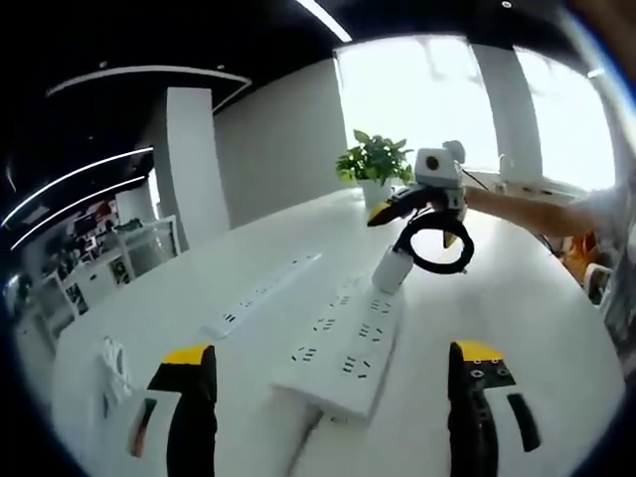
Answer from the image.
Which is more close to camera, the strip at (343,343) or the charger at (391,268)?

the strip

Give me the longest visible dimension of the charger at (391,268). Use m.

around 0.055 m

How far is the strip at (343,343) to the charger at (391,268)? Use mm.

around 107 mm

